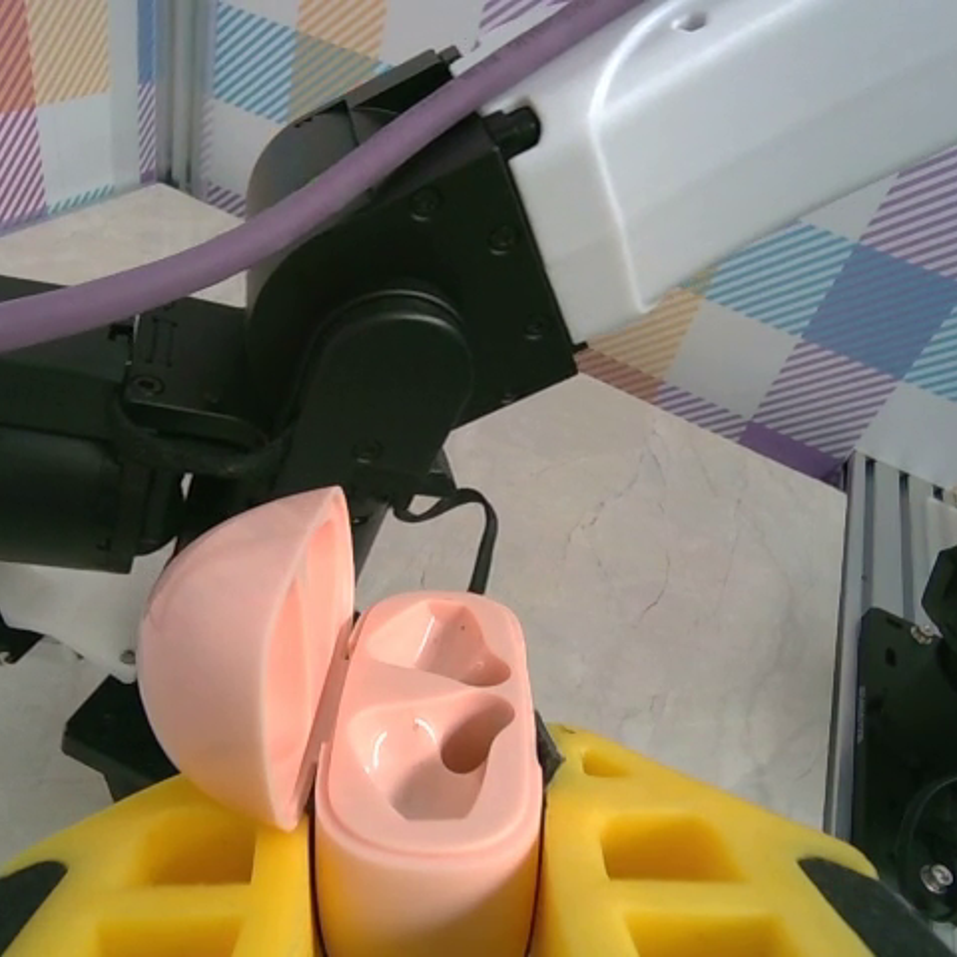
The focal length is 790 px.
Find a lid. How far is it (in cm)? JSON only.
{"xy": [246, 623], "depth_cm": 6.9}
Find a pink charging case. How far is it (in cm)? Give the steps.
Pixel: (397, 712)
Endpoints: (169, 754), (531, 708)
Size in the image = sqrt((531 - 169)^2 + (754 - 708)^2) = 365 px
True size: about 3.4 cm
Distance from the camera = focal length * true size / size in the image = 790 * 3.4 / 365 = 7.4 cm
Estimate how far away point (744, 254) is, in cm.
65.4
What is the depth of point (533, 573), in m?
0.487
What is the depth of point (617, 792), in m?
0.071
